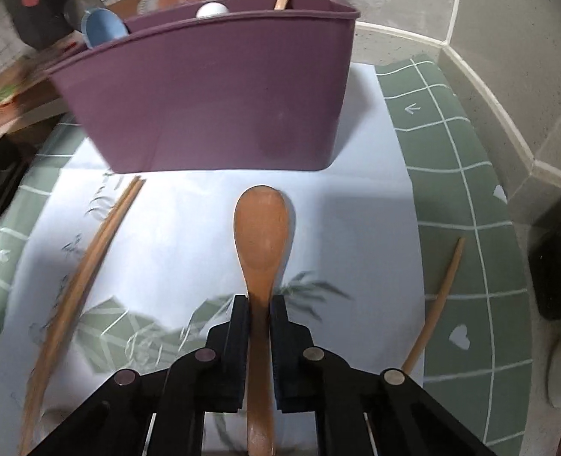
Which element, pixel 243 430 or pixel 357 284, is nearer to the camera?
pixel 243 430

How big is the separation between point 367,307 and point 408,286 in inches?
1.12

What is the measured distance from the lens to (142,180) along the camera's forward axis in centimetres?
17.8

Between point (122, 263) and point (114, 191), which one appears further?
point (114, 191)

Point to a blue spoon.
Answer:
(102, 31)

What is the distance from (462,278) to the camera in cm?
13.3

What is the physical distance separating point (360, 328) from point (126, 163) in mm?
195

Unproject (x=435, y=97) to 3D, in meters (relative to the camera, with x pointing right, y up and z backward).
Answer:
(0.148, 0.122, -0.196)

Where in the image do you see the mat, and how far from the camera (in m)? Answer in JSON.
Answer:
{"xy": [470, 183], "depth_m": 0.159}

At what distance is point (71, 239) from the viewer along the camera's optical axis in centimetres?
15.4

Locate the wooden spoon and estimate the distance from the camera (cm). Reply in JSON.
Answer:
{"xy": [264, 239], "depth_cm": 14.2}

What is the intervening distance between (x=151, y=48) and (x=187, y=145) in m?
0.073

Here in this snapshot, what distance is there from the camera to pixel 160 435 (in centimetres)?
4.3

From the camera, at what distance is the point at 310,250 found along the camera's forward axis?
0.488 feet

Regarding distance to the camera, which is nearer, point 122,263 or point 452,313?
point 452,313

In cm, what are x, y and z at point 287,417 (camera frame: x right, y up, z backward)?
(0.5, -9.0, -10.3)

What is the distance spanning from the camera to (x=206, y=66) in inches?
4.36

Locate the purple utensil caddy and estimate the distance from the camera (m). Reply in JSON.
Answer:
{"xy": [214, 102], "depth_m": 0.131}

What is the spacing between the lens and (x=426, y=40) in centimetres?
21.6

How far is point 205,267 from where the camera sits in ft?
0.474

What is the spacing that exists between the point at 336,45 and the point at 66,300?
21.6 cm
